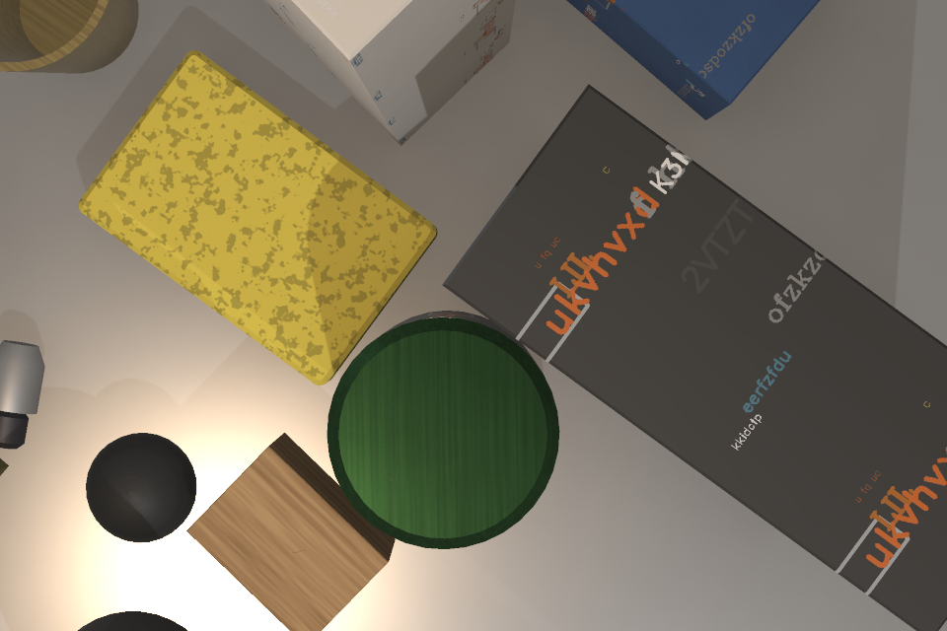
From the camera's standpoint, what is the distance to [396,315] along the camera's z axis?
70.7 centimetres

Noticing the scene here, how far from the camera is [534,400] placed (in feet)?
1.962

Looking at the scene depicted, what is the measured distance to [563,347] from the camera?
0.485 meters

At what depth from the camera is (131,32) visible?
0.695m

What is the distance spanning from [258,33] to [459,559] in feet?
0.691

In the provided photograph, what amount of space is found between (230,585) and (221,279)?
117 mm

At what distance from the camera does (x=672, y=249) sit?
0.484 metres

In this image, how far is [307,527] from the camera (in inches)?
25.75

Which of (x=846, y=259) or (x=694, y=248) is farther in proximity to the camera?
(x=846, y=259)

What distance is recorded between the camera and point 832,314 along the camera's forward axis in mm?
484

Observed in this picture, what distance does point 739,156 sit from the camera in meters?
0.706

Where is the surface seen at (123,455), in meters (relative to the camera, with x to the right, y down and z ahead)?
(-0.125, 0.050, 0.674)

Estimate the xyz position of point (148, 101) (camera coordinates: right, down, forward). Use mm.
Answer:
(-121, -80, 706)

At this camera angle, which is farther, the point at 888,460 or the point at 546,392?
the point at 546,392

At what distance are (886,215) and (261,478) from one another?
25.1 cm

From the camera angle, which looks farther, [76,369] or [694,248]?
[76,369]

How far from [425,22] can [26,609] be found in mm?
343
